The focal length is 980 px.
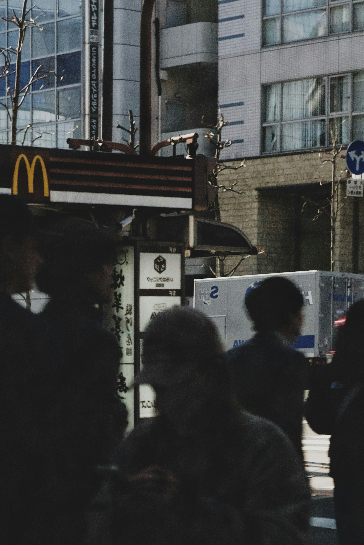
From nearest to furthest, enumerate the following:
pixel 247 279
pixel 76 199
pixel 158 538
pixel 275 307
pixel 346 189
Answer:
pixel 158 538
pixel 275 307
pixel 76 199
pixel 247 279
pixel 346 189

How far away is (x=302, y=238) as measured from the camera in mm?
34706

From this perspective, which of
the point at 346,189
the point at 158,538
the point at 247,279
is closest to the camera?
the point at 158,538

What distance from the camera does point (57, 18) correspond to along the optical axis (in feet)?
116

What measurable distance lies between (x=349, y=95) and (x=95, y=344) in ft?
98.3

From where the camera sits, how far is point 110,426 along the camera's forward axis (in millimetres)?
2810

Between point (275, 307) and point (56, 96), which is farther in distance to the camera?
point (56, 96)

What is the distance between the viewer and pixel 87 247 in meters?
3.25

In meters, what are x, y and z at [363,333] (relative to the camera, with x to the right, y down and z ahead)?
(0.85, 0.29, 4.63)

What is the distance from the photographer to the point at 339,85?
3203cm

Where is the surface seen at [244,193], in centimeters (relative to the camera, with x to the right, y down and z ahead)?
(210, -268, 3323)

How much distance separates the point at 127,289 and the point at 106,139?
5.31 metres

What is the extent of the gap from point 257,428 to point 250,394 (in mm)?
1790

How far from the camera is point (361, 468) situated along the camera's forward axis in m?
4.73

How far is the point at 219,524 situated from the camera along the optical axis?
206 centimetres

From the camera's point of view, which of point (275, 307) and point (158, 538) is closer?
point (158, 538)

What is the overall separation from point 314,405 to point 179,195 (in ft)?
19.4

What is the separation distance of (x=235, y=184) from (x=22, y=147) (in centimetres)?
2342

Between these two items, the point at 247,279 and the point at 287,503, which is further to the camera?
the point at 247,279

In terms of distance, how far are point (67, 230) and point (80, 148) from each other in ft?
104

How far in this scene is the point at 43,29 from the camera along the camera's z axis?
3537 centimetres

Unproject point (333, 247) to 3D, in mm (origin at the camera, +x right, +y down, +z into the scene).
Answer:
(4881, -809, 31787)

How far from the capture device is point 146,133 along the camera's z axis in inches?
455
